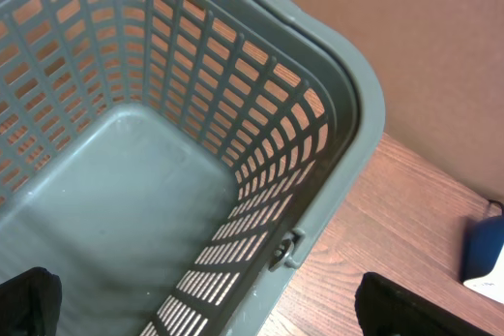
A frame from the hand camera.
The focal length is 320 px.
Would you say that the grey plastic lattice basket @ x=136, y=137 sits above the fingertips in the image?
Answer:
Yes.
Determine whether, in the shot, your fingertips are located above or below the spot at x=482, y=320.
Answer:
Above.
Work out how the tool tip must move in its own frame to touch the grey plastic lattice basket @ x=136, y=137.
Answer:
10.2 centimeters to the left, 8.3 centimeters down, 37.5 centimeters forward.
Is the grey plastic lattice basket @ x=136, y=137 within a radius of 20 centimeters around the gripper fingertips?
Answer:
No.
